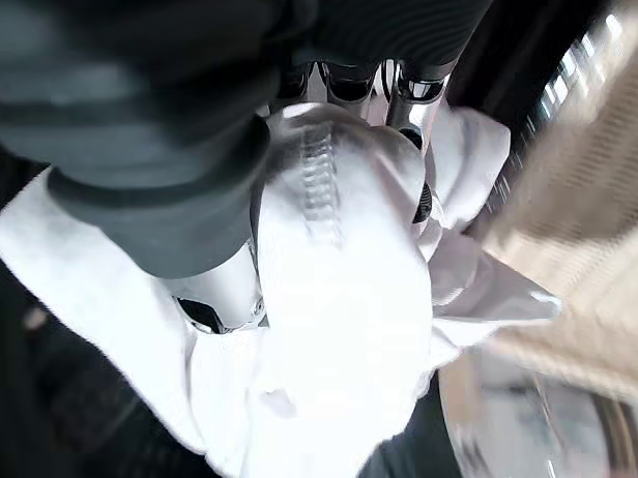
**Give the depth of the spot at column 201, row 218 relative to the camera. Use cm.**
6.3

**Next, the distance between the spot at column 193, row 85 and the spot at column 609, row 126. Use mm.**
326

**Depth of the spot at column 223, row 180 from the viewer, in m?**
0.060

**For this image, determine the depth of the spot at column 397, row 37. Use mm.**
76

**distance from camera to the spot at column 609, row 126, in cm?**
26.3

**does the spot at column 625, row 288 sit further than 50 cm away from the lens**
no

